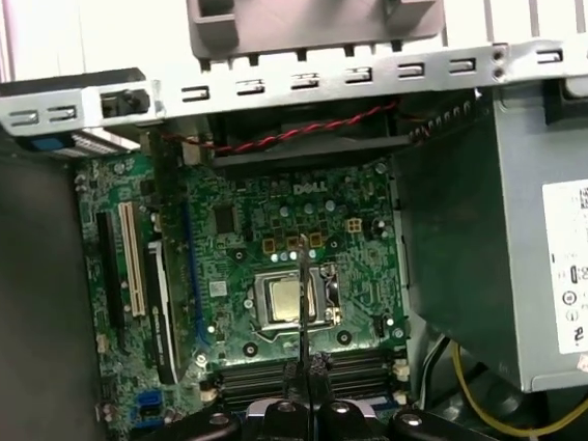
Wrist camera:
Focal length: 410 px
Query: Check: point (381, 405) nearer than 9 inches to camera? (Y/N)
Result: N.
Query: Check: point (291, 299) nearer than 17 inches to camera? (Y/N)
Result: Y.
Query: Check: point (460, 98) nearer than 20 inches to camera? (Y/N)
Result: Y.
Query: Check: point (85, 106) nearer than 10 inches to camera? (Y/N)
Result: Y.
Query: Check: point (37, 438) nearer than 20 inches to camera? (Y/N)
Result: Y.
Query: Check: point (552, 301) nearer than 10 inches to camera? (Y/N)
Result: Y.
